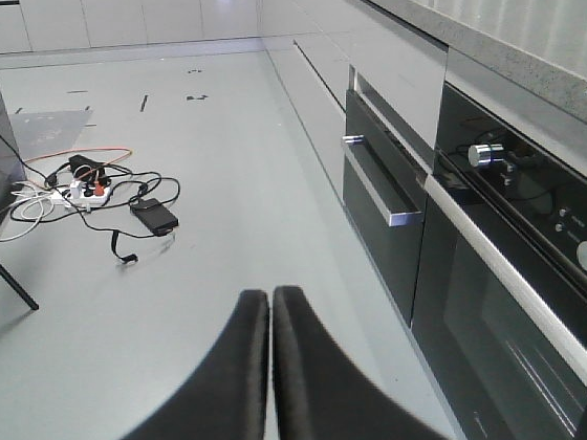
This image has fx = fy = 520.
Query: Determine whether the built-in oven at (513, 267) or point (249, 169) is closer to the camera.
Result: The built-in oven at (513, 267).
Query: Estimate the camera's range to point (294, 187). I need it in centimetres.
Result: 205.2 cm, roughly.
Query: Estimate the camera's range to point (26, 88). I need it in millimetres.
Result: Roughly 3113 mm.
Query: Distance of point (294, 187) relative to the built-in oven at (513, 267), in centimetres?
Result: My estimate is 139.2 cm.
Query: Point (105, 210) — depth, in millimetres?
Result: About 1914 mm.
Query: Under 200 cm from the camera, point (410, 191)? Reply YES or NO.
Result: YES.
